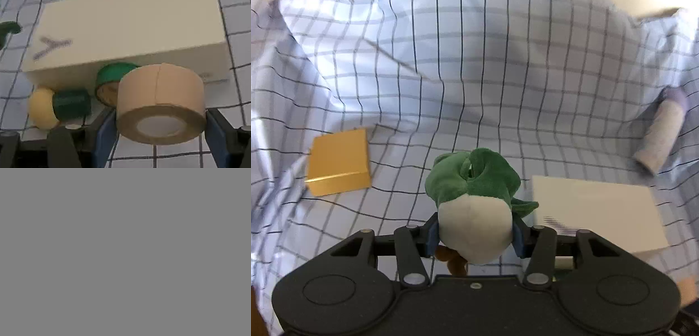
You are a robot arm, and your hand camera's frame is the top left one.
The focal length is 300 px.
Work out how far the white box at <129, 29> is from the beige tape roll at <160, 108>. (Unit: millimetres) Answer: roughly 126 mm
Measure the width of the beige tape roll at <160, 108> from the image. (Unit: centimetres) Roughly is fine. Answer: Just about 4 cm.
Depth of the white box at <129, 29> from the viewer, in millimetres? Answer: 234 mm from the camera.
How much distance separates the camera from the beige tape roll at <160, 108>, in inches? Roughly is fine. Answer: Approximately 5 in.
